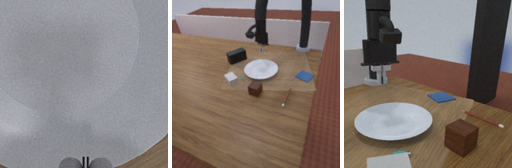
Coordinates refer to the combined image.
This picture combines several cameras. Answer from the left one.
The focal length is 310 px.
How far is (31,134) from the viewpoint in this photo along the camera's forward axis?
0.694 feet

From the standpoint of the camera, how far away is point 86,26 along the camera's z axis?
197mm

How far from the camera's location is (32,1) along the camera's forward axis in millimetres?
192

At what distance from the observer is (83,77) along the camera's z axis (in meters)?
0.206

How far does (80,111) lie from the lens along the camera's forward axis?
213 mm

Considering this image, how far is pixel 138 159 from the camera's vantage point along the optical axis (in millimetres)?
229

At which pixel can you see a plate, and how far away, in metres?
(57, 40), 0.199 metres

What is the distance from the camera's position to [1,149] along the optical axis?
20.7cm

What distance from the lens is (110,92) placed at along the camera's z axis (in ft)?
0.686
